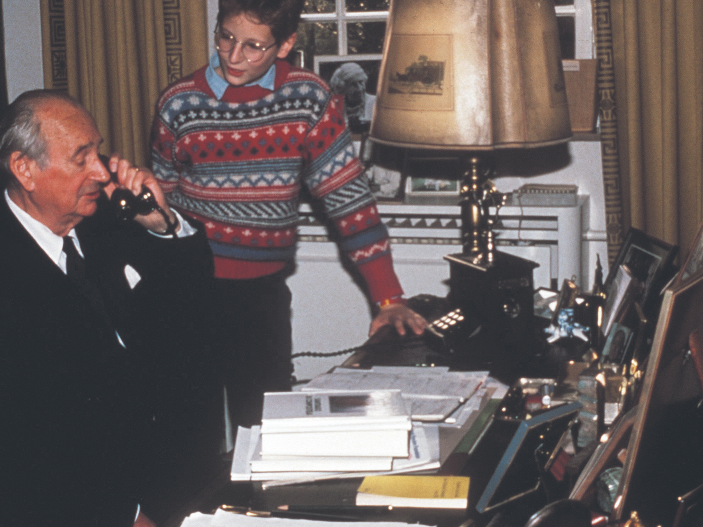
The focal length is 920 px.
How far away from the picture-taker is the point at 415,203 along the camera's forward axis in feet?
10.6

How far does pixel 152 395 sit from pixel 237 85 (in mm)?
896

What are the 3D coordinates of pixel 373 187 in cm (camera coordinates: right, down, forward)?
(8, -27, 332)

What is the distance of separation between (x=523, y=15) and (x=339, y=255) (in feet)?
4.97

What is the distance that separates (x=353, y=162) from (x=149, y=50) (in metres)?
1.20

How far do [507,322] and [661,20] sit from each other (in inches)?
53.6

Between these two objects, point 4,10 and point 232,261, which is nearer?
point 232,261

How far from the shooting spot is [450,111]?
1958 millimetres

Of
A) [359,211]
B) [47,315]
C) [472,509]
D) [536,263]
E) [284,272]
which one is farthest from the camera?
[284,272]

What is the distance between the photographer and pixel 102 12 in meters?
3.36

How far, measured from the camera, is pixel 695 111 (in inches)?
114

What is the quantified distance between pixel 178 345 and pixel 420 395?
0.72 m

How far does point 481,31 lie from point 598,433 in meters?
0.90

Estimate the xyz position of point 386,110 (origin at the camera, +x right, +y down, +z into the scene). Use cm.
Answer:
(8, -34, 207)

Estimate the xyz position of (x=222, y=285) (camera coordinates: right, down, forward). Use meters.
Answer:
(-0.35, 0.06, 2.49)

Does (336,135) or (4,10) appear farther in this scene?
(4,10)

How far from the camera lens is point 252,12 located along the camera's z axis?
231 cm

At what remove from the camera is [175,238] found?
7.16 feet

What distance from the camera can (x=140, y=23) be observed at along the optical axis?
334cm

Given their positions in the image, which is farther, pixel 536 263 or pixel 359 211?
pixel 359 211

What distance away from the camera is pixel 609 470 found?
1.23 meters

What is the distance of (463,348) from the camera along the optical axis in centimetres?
206

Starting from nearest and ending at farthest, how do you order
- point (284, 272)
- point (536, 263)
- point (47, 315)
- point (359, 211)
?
point (47, 315) → point (536, 263) → point (359, 211) → point (284, 272)
